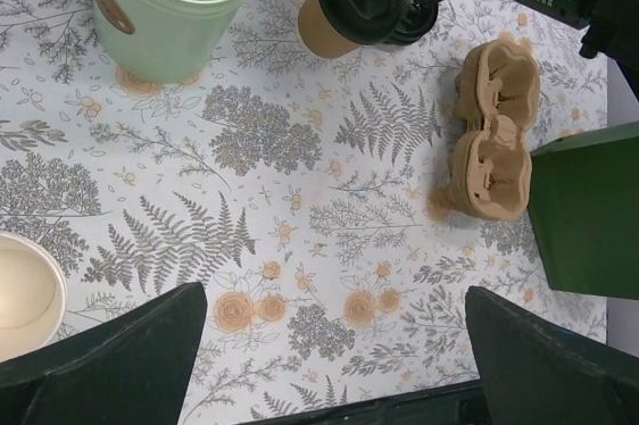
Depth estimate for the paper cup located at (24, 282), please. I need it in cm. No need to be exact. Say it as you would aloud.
thirty-two centimetres
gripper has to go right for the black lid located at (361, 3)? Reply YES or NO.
YES
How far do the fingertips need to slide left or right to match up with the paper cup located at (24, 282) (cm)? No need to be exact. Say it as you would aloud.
left: twenty-three centimetres
